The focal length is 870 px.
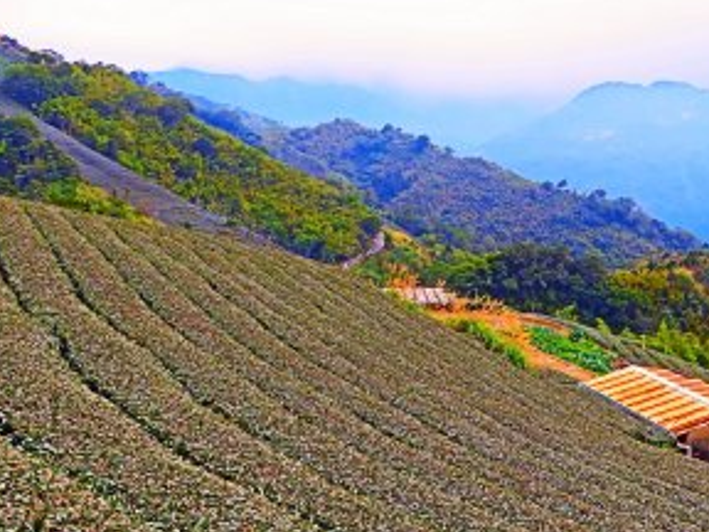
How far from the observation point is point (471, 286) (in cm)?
5780

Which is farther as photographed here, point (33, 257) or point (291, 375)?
point (33, 257)

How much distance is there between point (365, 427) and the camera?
1449 centimetres

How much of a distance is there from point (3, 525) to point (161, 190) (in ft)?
205

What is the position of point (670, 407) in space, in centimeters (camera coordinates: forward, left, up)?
(2396, -894, -402)

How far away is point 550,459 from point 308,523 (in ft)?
26.0

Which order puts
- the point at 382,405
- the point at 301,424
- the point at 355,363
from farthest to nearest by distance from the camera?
1. the point at 355,363
2. the point at 382,405
3. the point at 301,424

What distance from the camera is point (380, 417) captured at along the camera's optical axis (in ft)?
51.7

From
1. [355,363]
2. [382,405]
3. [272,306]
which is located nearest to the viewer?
[382,405]

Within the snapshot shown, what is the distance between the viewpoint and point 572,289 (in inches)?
2237

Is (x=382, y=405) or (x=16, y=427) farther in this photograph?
(x=382, y=405)

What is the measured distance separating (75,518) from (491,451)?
31.3 ft

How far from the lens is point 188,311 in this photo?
2065cm

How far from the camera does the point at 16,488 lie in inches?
284

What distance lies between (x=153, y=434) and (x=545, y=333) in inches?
1121

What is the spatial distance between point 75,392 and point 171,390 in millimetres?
1900

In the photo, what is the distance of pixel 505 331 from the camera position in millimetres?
36396

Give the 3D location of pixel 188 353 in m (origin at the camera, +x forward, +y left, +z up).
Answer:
(16.62, 2.95, -1.58)

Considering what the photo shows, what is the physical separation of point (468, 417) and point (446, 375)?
13.7 ft

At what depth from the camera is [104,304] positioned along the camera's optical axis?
19.0 meters

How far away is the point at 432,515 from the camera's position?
9.98 m

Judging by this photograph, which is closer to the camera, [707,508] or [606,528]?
[606,528]

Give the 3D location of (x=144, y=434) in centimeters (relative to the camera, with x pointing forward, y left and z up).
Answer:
(1087, 242, -197)
